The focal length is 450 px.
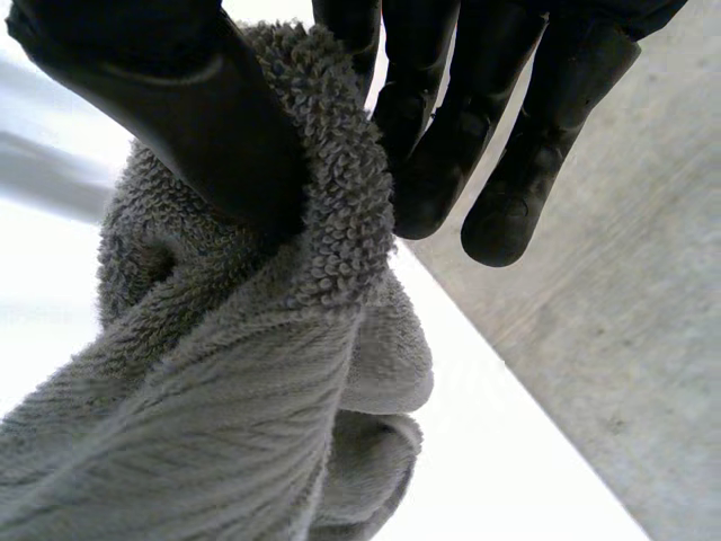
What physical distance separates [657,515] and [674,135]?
547mm

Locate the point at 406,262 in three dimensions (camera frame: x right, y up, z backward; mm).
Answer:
(95, 9, -855)

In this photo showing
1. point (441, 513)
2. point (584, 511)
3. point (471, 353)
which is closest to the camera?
point (441, 513)

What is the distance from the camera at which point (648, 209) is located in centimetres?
67.0

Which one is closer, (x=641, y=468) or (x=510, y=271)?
(x=641, y=468)

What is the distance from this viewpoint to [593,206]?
72.0cm

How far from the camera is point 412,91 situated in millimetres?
141

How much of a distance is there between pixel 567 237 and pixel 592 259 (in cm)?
5.5

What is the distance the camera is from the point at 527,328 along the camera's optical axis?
75.6 centimetres

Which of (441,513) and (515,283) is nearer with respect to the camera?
(441,513)

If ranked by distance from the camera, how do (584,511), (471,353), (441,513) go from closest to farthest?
(441,513)
(584,511)
(471,353)

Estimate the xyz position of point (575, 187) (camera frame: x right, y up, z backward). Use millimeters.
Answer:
(367, 133, -742)

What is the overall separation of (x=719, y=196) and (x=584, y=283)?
0.697ft

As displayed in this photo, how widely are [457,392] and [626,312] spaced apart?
311 millimetres

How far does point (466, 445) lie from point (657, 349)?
14.10 inches

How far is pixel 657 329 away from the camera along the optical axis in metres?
0.639

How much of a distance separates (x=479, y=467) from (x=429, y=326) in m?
0.247

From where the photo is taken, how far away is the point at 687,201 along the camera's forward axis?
2.102 ft

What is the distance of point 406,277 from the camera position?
2.575 ft

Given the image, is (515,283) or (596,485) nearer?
(596,485)

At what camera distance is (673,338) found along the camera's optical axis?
0.626m

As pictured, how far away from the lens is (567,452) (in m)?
0.649

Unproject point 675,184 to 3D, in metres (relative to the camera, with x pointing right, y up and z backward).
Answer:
(0.473, 0.123, -0.653)
